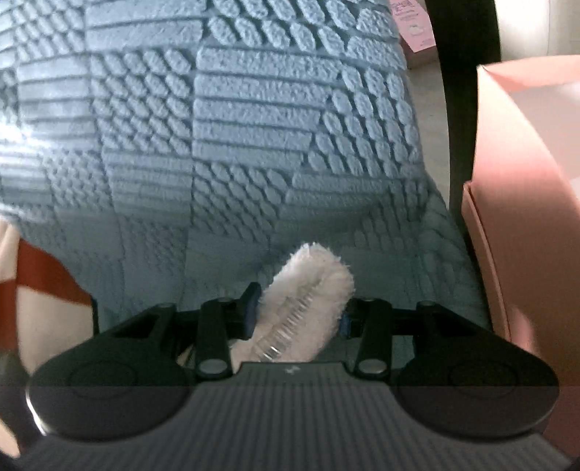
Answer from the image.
### I wonder if the white fluffy hair clip at (308, 308) is further away from the camera than the pink packet at (414, 23).
No

### How far from the camera would you say point (434, 270) is? Tell me briefly.
Roughly 0.155 meters.

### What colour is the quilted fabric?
Greyish blue

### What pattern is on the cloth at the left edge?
It has reddish-brown and cream stripes.

### In this image, which is closer: point (357, 122) or point (219, 216)? Answer in a sentence.
The closer one is point (357, 122).

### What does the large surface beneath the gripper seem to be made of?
Quilted fabric

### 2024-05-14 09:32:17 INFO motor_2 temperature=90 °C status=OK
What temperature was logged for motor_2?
90 °C

### Is point (229, 204) further away from the camera than point (276, 103)?
Yes

